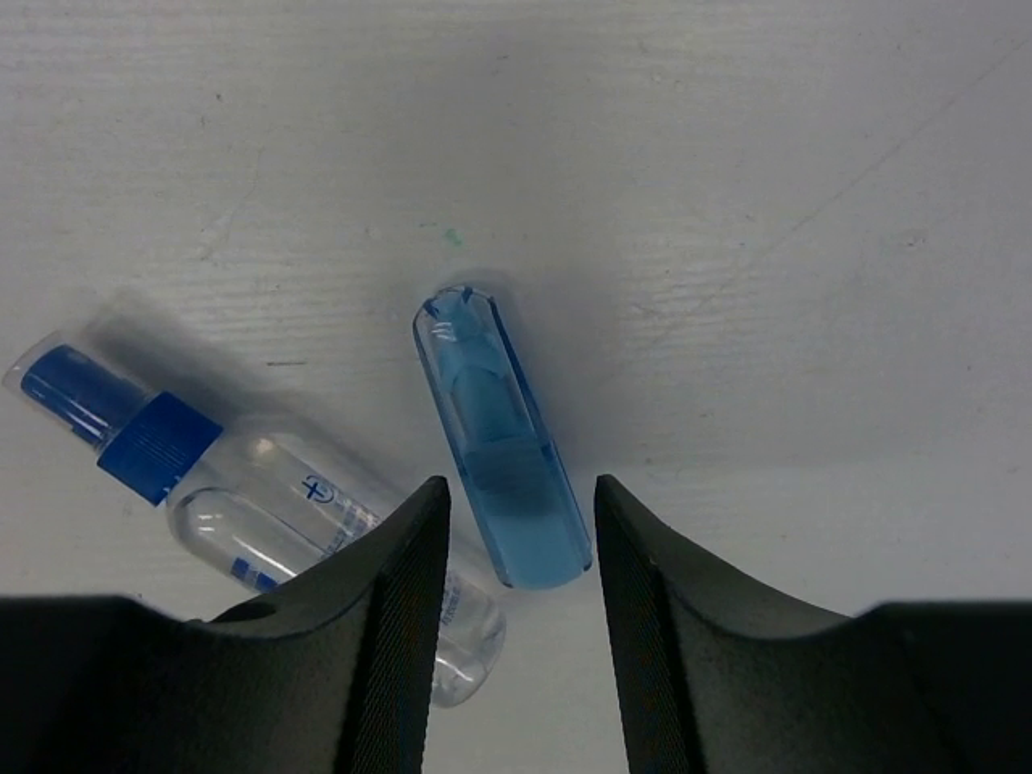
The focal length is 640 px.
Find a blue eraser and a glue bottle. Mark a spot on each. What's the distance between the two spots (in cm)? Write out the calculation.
Blue eraser: at (503, 444), depth ≈ 15.0 cm
Glue bottle: at (274, 516), depth ≈ 14.8 cm
Gap across the image ≈ 5.6 cm
Depth gap = 15.0 - 14.8 = 0.2 cm
Total distance = √(gap across the image² + depth gap²) = √(5.6² + 0.2²) = 5.6 cm
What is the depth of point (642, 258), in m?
0.146
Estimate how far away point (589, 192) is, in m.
0.139
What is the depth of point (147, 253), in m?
0.143
